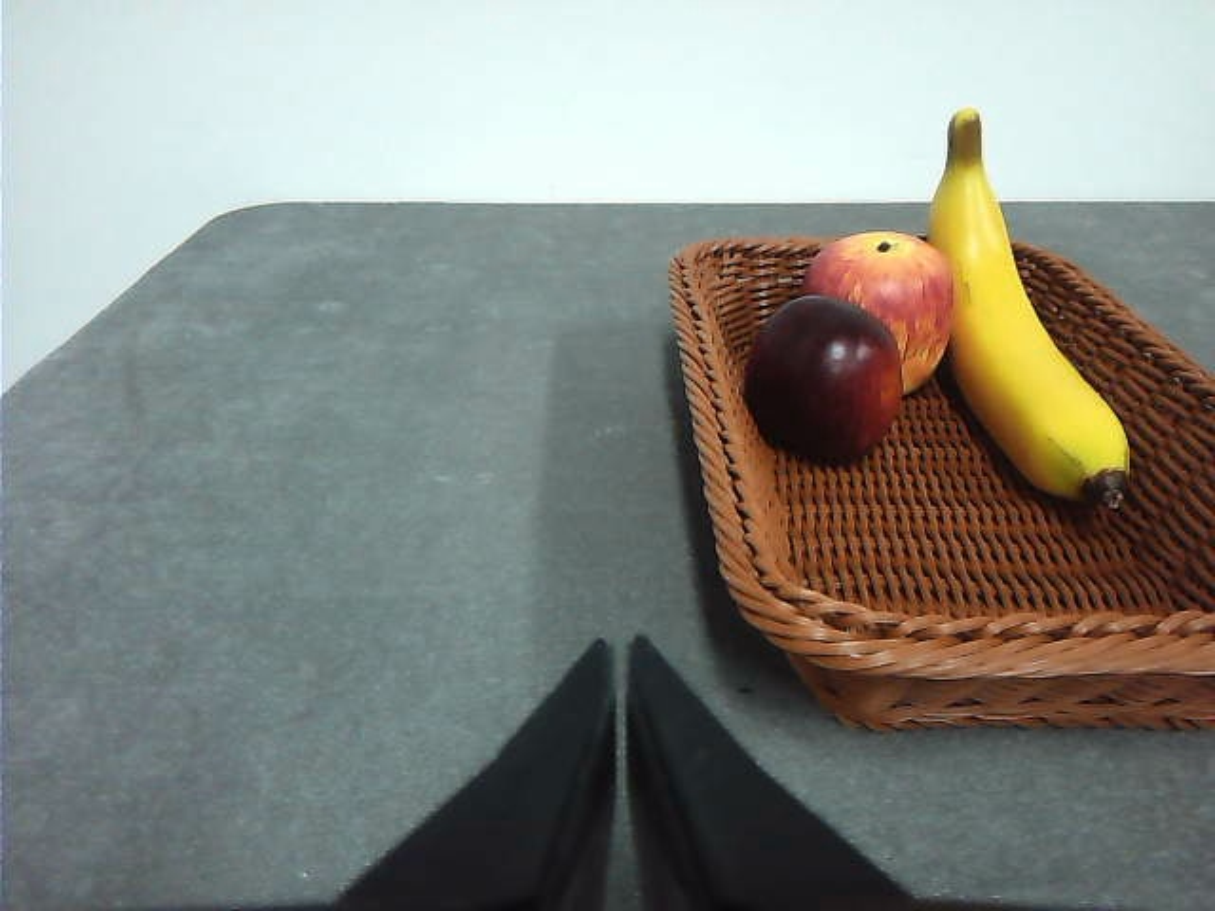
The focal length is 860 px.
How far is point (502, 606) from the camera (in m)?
0.301
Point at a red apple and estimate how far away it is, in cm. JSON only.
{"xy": [887, 295], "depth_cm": 36.7}
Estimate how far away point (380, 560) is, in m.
0.320
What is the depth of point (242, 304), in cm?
51.9
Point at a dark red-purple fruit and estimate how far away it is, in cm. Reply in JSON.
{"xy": [826, 376], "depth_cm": 33.1}
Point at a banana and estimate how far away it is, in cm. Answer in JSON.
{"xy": [1010, 331], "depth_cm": 37.1}
